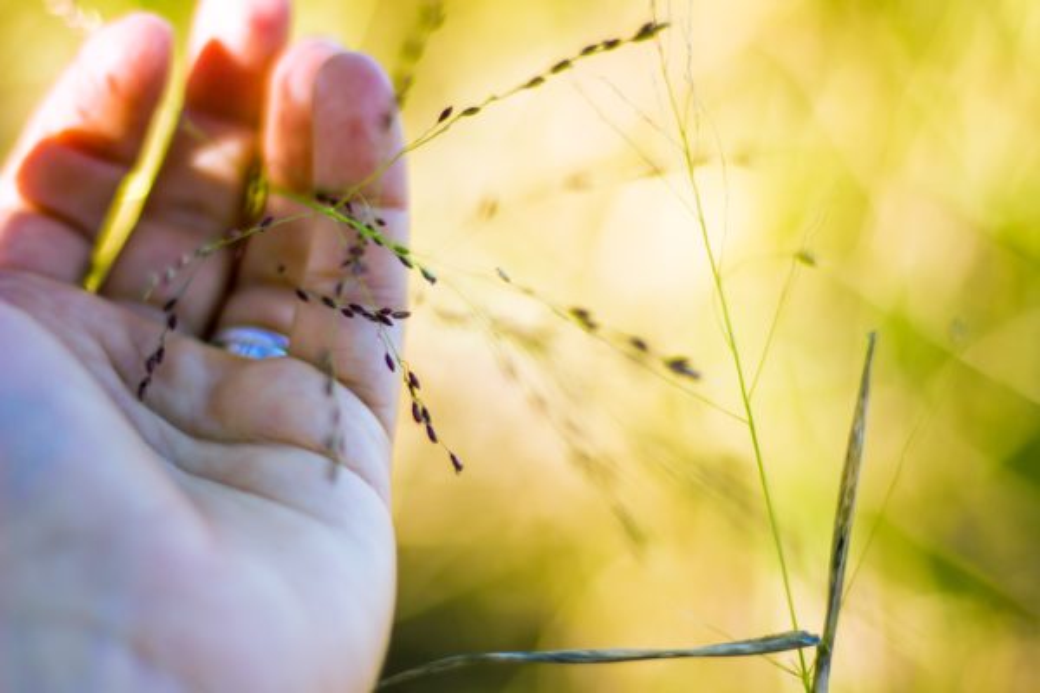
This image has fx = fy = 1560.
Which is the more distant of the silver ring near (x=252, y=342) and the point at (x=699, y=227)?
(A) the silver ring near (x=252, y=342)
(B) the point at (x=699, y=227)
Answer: B
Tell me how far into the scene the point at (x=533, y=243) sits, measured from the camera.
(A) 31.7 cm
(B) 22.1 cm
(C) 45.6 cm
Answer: A
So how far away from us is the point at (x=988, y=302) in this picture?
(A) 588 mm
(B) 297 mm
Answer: B
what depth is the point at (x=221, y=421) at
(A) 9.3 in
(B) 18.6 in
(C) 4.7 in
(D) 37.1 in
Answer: A
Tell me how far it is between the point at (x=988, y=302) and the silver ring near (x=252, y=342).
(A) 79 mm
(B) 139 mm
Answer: B
